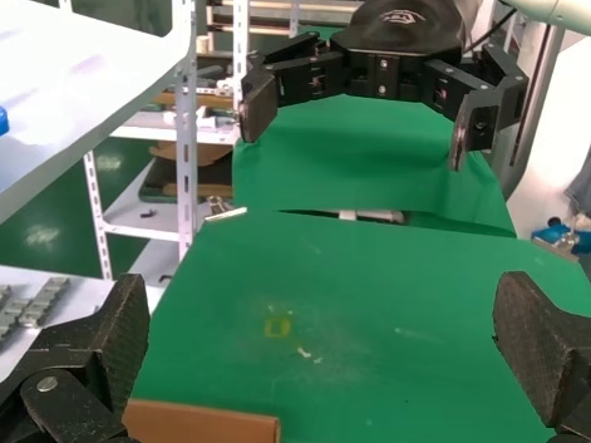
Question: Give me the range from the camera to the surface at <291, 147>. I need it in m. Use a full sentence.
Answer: The estimated depth of the surface at <291, 147> from the camera is 1.49 m.

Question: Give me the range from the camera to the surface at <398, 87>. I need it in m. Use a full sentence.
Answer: The estimated depth of the surface at <398, 87> from the camera is 0.33 m.

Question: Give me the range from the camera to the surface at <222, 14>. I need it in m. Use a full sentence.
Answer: The estimated depth of the surface at <222, 14> from the camera is 2.75 m.

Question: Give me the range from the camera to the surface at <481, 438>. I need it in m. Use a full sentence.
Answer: The estimated depth of the surface at <481, 438> from the camera is 0.57 m.

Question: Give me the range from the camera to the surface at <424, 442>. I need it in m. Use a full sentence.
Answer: The estimated depth of the surface at <424, 442> from the camera is 0.56 m.

